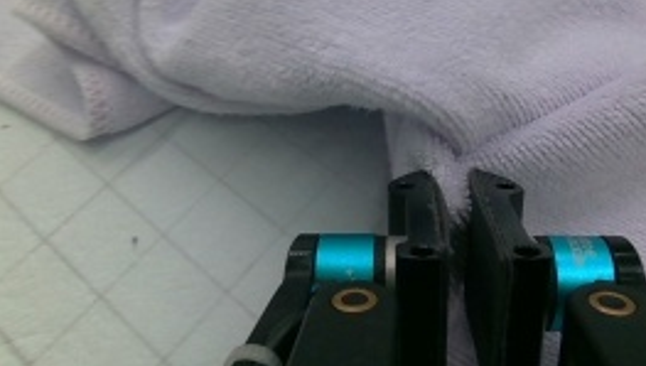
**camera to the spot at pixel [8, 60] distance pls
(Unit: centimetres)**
17.9 cm.

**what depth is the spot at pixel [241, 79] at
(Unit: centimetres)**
11.5 cm.

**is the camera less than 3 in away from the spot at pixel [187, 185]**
Nope.

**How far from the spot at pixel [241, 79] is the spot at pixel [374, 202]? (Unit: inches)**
1.7 in.

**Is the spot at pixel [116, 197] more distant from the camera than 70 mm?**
Yep.

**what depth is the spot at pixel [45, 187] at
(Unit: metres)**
0.153 m.

